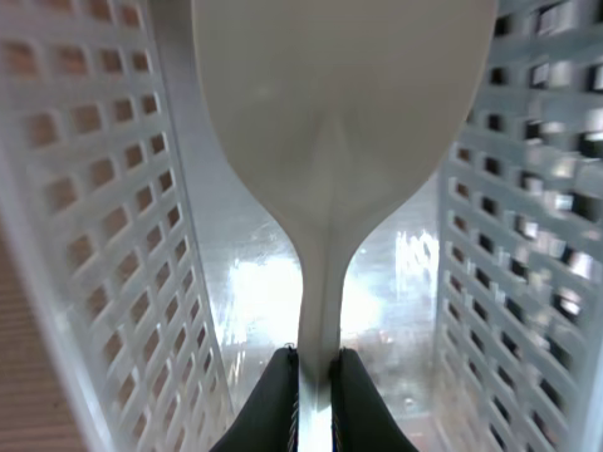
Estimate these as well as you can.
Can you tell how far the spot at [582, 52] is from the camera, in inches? 3.4 in
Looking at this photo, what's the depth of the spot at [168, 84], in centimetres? 14.7 cm
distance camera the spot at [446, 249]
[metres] 0.170 m
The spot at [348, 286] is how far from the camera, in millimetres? 183 mm
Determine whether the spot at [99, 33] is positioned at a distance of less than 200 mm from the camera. Yes
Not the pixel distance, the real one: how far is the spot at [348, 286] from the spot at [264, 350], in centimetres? 5.0 cm
